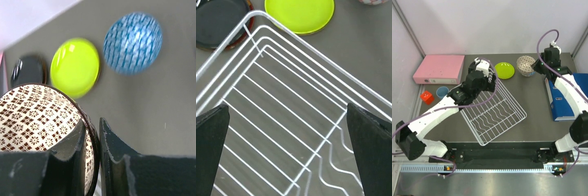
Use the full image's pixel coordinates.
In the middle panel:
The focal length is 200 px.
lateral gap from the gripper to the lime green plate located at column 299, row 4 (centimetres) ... right 3
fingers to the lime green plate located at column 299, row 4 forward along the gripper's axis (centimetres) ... 35
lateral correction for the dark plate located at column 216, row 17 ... left
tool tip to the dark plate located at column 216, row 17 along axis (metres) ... 0.31
